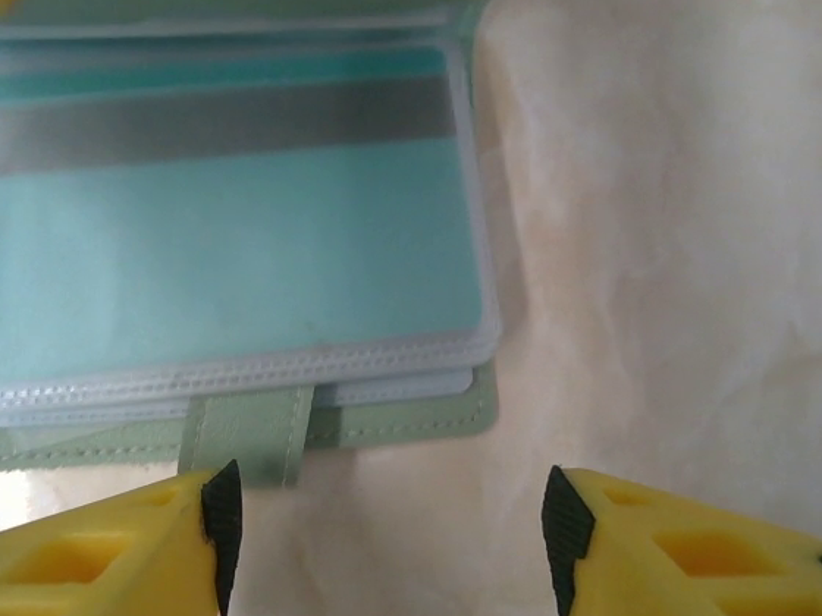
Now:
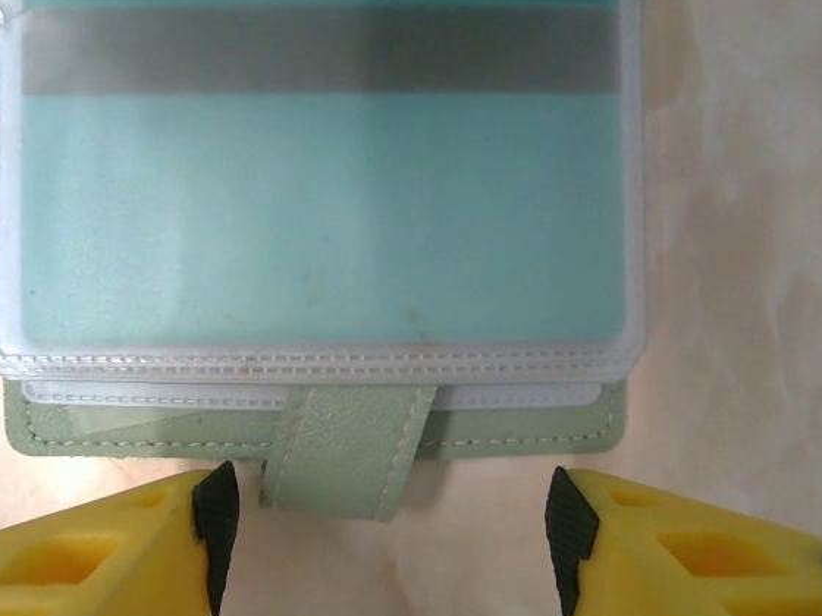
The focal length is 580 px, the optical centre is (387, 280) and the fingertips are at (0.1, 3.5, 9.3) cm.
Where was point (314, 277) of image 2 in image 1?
[226, 303]
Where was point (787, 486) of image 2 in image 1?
[637, 454]
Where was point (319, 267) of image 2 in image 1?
[229, 295]
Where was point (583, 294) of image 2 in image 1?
[440, 295]
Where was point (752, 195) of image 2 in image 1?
[574, 213]
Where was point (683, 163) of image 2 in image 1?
[516, 191]
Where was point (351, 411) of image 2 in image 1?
[246, 413]
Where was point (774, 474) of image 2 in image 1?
[625, 445]
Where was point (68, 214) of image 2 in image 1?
[14, 273]
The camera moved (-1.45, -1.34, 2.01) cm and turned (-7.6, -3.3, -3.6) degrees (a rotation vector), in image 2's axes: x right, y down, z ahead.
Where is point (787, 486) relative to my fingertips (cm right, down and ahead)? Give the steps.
Match in image 1: (637, 454)
Lens distortion: small
Without the rotation = (637, 454) rotated by (7.6, 3.3, 3.6) degrees = (660, 392)
Disparity in x = 660 - 787 = -127 px
Pixels from centre = 660 - 387 = 273 px
Depth = (focal length * move right - pixels from centre * move ahead) / disparity = (580 * (-1.45) - 273 * 2.01) / (-127) = (-841 - 548.73) / (-127) = -1389.73 / (-127) = 10.9 cm
Right of the camera = (x - centre x) * depth / focal length = (787 - 387) * 10.9 / 580 = 7.5 cm
Down from the camera = (y - centre y) * depth / focal length = (486 - 280) * 10.9 / 580 = 3.9 cm
From the fingertips = (right, down, depth) - fingertips = (7.5, 3.9, 10.9) - (0.1, 3.5, 9.3) = (7.4, 0.4, 1.6) cm
Between the fingers? no
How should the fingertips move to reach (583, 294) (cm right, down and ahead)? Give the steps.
Match in image 1: (440, 295)
Lens distortion: small
Without the rotation = (440, 295) rotated by (7.6, 3.3, 3.6) degrees = (476, 222)
Disparity in x = 476 - 583 = -107 px
Pixels from centre = 476 - 387 = 89 px
Depth = (focal length * move right - pixels from centre * move ahead) / disparity = (580 * (-1.45) - 89 * 2.01) / (-107) = (-841 - 178.89) / (-107) = -1019.89 / (-107) = 9.5 cm
Right of the camera = (x - centre x) * depth / focal length = (583 - 387) * 9.5 / 580 = 3.2 cm
Down from the camera = (y - centre y) * depth / focal length = (294 - 280) * 9.5 / 580 = 0.2 cm
From the fingertips = (right, down, depth) - fingertips = (3.2, 0.2, 9.5) - (0.1, 3.5, 9.3) = (3.1, -3.3, 0.2) cm
Between the fingers? no
